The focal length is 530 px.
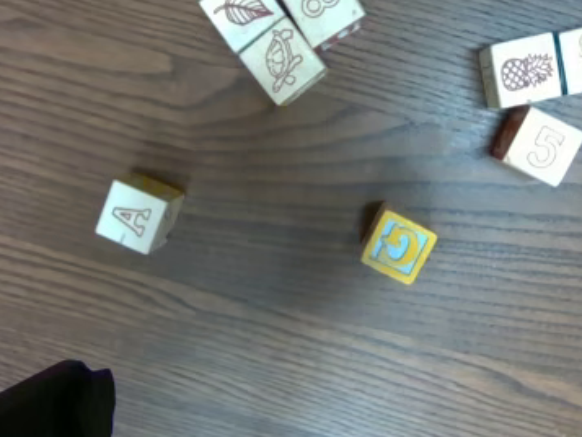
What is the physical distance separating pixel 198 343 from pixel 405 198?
148mm

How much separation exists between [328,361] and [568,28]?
0.739 ft

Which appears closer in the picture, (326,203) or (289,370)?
(326,203)

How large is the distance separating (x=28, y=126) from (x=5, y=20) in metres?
0.057

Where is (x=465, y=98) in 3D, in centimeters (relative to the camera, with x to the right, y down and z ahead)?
(9.3, -6.4, 27.2)

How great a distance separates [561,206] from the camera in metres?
0.275

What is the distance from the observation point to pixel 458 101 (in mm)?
273

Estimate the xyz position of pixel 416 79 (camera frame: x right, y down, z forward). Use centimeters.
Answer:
(6.7, -7.4, 27.4)

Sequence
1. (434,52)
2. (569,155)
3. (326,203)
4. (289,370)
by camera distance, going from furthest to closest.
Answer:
(289,370) > (326,203) > (434,52) > (569,155)

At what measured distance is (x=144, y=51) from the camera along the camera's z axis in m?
0.292

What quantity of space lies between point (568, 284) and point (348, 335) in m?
0.128

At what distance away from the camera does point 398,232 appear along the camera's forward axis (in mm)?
260

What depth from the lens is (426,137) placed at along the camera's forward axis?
0.279m

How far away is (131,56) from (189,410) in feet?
0.680

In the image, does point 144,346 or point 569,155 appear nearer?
point 569,155

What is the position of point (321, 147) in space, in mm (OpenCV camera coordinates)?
(17, -39, 288)

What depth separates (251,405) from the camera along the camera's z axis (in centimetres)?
32.4

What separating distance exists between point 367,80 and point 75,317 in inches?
8.57

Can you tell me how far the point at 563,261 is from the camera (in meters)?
0.280

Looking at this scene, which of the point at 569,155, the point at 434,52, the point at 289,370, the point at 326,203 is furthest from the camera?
the point at 289,370

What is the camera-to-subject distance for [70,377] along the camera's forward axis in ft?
0.302

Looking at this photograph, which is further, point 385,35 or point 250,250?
point 250,250

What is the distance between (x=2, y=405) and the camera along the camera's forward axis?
8.0 centimetres
